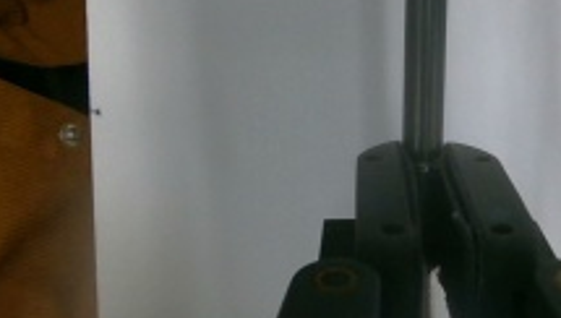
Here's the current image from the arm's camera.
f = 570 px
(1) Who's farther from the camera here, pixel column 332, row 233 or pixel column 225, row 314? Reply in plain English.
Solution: I think pixel column 225, row 314.
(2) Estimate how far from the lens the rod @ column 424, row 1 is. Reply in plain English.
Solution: The camera is 82 mm from the rod @ column 424, row 1.
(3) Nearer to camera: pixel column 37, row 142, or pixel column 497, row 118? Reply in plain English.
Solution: Pixel column 497, row 118 is closer.
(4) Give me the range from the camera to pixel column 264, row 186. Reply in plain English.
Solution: Approximately 160 mm.
